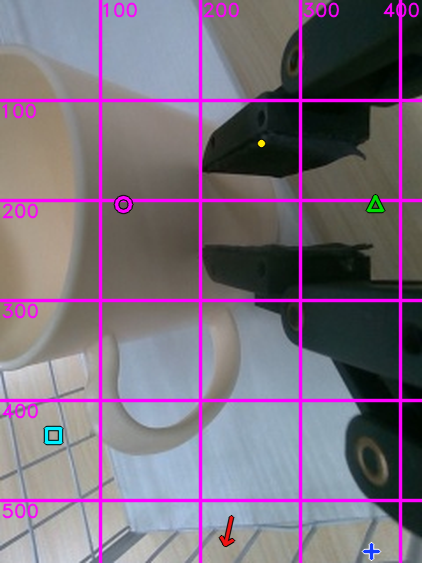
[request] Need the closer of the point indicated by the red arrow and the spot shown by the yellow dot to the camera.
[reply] the spot shown by the yellow dot
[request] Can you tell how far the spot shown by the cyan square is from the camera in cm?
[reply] 27.8 cm
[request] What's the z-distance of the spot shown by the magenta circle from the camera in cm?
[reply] 7.8 cm
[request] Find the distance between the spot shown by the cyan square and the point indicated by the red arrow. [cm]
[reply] 14.6 cm
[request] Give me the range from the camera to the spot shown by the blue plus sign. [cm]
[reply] 15.3 cm
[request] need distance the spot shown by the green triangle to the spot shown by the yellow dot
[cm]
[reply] 8.5 cm
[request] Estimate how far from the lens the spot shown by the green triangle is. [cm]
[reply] 14.2 cm
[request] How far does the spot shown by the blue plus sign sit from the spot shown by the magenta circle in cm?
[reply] 16.0 cm
